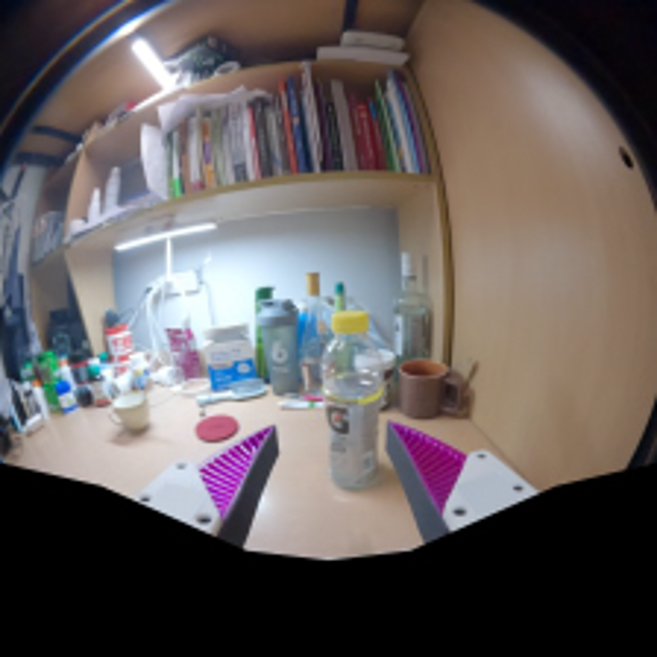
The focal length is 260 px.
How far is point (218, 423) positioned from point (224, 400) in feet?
0.38

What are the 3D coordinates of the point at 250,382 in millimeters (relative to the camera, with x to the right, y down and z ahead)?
(-204, 144, 629)

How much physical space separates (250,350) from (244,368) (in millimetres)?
51

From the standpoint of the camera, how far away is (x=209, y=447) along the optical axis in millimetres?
390

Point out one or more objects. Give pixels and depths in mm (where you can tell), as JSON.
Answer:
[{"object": "small brown cup", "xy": [426, 385], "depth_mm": 443}, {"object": "water bottle", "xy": [356, 400]}, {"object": "wooden desk", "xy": [118, 470]}, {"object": "white cup", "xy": [130, 415], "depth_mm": 373}, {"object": "red lid", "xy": [218, 429], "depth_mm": 443}]

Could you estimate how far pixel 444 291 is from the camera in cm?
49.5

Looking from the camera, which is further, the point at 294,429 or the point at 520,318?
the point at 294,429

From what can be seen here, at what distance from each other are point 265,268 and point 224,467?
2.593 ft

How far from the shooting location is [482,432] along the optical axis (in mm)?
380

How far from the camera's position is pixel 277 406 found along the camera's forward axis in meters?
0.55

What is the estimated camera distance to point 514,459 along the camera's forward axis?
27.5cm

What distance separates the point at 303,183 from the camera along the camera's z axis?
17.42 inches

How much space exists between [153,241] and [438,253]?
937 millimetres

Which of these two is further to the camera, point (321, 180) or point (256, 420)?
point (256, 420)

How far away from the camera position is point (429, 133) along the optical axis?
40.6cm

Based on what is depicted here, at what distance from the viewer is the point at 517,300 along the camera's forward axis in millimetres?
294

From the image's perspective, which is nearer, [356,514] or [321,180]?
[356,514]

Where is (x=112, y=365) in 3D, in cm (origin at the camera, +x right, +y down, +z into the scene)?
(-69.6, 12.3, 58.6)
